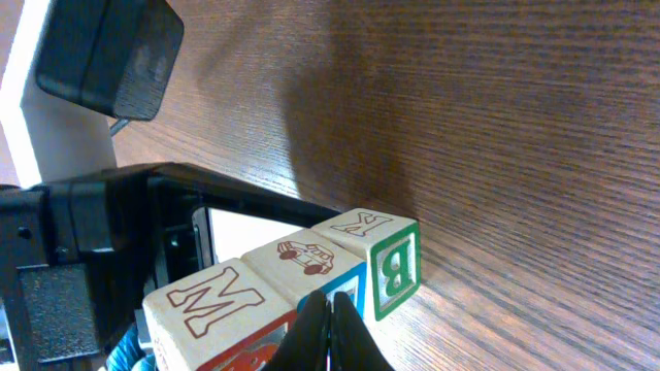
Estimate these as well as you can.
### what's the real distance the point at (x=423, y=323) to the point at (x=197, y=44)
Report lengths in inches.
Around 8.3 inches, point to point.

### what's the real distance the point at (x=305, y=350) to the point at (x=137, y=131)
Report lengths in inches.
Around 15.0 inches, point to point.

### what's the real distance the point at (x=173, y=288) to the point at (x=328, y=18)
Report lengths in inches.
Around 4.5 inches, point to point.

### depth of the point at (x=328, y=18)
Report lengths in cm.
The depth is 13.5 centimeters.

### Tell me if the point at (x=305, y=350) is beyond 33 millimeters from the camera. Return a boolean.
True

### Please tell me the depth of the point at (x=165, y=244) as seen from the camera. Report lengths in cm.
Looks like 11.8 centimeters.

